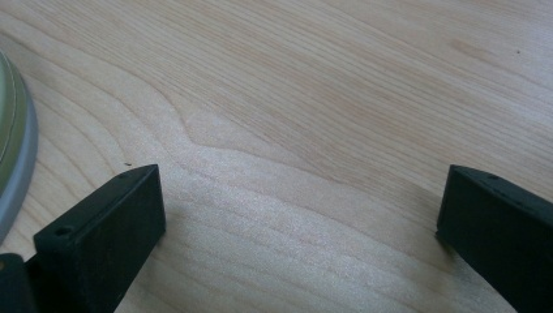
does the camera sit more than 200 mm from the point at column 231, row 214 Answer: No
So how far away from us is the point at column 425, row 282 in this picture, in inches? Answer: 3.5 in
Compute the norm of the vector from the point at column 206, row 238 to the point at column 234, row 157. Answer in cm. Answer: 3.1 cm
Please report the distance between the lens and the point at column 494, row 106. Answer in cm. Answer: 11.7 cm
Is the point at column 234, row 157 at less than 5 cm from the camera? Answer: No
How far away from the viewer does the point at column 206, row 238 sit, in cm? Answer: 9.4 cm
